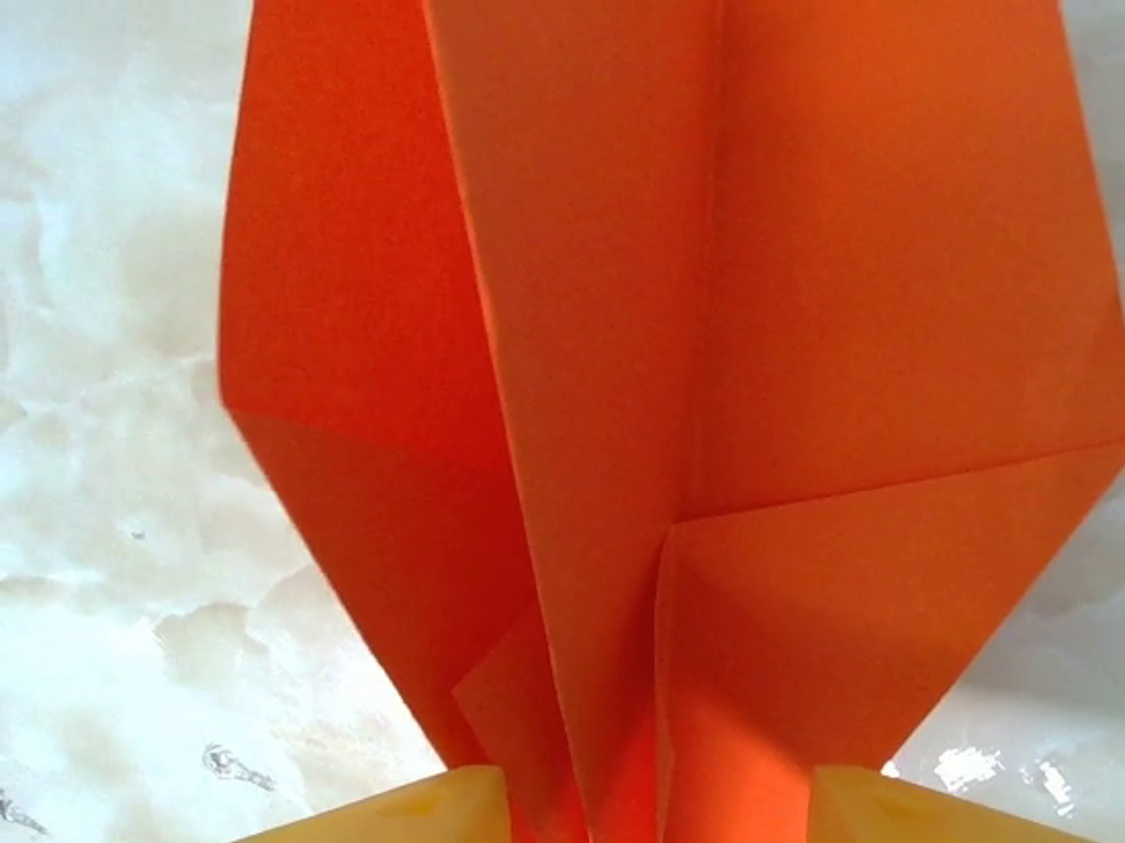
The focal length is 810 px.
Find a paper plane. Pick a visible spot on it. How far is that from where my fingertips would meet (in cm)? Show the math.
Where the fingertips would meet: pixel (660, 803), depth ≈ 9.3 cm
Paper plane: pixel (676, 410), depth ≈ 10.0 cm
Ahead = object depth - fingertip depth = 10.0 - 9.3 = 0.7 cm
Right of the fingertips ≈ 0.2 cm
Down from the fingertips ≈ -4.6 cm
Total distance = √(ahead² + right² + down²) = √(0.7² + 0.2² + (-4.6)²) = 4.7 cm
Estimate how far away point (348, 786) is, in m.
0.136
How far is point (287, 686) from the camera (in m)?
0.133
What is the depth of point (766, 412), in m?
0.104
